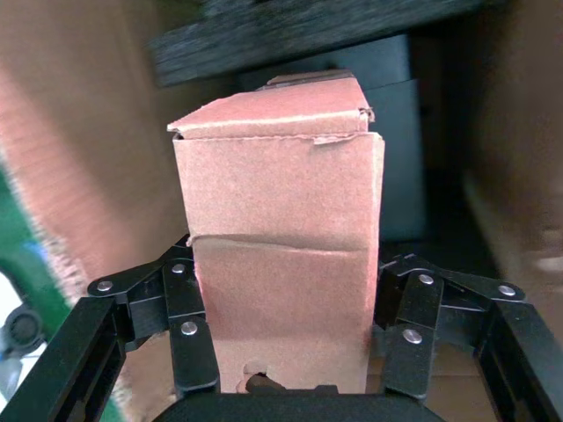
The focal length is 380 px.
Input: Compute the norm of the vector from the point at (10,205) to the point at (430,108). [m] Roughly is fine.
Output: They're about 1.69m apart.
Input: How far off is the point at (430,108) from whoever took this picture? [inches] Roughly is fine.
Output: That's 16in.
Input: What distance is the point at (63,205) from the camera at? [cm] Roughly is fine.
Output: Roughly 23cm.
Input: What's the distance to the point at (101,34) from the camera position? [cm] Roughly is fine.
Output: Its depth is about 27cm.
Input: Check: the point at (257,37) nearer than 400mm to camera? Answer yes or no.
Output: Yes
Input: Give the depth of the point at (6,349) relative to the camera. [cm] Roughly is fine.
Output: I'd say 148cm.
